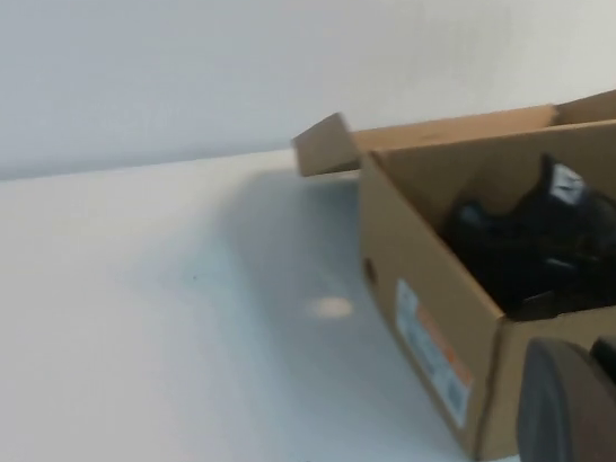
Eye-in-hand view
Say how far the white label at (430, 349) is from the spot at (379, 371).
2.3 inches
How far is the white label at (430, 349) from me, looking through this camera?
18.4 inches
Report the point-to-point distance between the spot at (245, 79) and the shoe at (526, 248).
14.9 inches
The spot at (609, 49) to the spot at (492, 153), how far?
16.2 inches
Now find how far the spot at (61, 130) is from the spot at (201, 183).
6.0 inches
Distance of the shoe at (526, 248) from the lens?
20.2 inches
